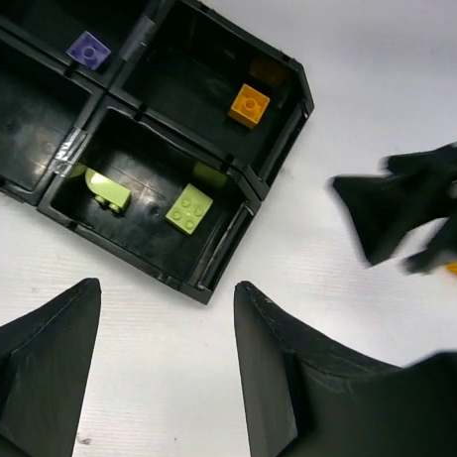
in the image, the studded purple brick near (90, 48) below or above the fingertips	above
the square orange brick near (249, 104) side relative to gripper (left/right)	right
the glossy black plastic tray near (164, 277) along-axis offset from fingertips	0.11m
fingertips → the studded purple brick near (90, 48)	0.34m
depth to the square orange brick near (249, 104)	0.41m
